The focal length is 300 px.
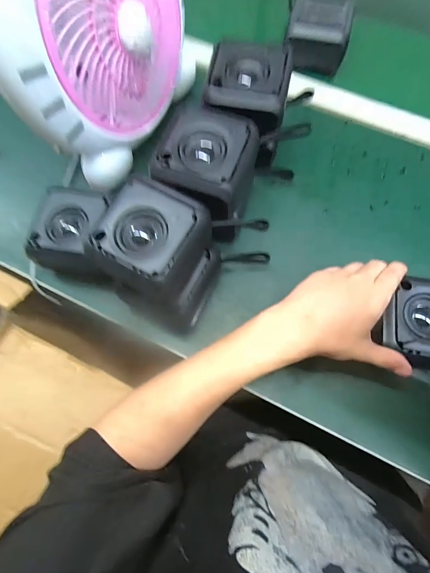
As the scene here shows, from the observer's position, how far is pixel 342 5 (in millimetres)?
421

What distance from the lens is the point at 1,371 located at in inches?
14.59

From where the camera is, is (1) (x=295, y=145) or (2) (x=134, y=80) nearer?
(2) (x=134, y=80)

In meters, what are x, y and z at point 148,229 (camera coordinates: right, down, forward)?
(-0.059, -0.051, 0.268)

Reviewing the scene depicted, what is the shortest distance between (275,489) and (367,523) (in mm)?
100

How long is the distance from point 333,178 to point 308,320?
23.2 cm

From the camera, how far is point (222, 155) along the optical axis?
0.290 m

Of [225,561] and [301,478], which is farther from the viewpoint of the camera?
[301,478]

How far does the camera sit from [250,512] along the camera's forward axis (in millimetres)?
251

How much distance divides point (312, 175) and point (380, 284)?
0.186 meters

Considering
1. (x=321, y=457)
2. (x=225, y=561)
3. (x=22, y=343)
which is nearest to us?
(x=225, y=561)

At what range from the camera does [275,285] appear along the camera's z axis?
14.74 inches

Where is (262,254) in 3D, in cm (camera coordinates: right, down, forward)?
(5.5, -3.6, 34.6)

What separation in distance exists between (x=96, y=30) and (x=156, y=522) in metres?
0.410

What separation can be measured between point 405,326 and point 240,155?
226mm

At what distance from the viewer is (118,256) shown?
257 millimetres

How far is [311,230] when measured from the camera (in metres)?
0.385

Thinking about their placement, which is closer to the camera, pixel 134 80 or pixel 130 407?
pixel 130 407

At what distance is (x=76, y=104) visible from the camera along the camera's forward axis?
0.291 m

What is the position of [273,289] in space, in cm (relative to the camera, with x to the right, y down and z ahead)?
(7.1, 0.4, 37.3)

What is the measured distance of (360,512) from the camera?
0.321 m

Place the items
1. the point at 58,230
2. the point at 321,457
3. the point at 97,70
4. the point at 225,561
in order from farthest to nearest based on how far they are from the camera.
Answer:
1. the point at 321,457
2. the point at 58,230
3. the point at 97,70
4. the point at 225,561

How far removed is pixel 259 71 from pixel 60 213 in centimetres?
26.2
